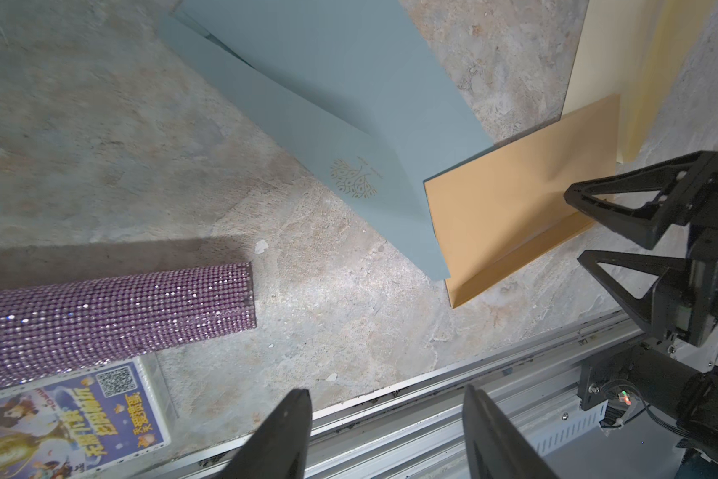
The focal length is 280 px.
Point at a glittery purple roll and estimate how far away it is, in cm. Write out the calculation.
Position in the image: (76, 325)
Endpoints: (117, 277), (127, 358)
Size in pixels = √((127 − 117)² + (358 − 277)²) = 82 px
Real size ≈ 3.7 cm
Depth = focal length × real size / size in pixels = 280 × 3.7 / 82 = 12.6 cm
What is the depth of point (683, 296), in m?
0.20
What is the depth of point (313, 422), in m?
0.22
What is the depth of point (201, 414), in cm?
18.3
